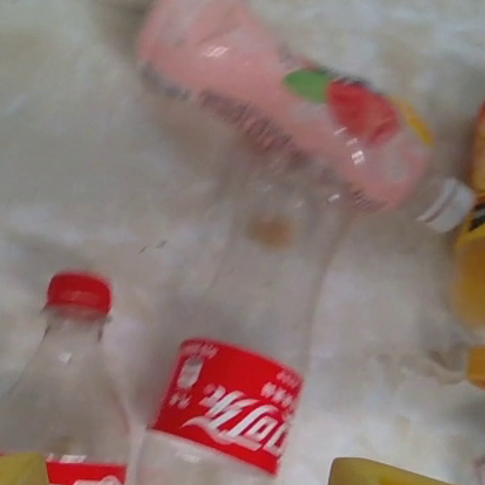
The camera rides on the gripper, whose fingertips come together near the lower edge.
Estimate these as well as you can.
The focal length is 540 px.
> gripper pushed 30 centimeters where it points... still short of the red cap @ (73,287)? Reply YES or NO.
NO
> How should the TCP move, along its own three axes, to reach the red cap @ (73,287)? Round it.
5 centimeters left / 4 centimeters down / 15 centimeters forward
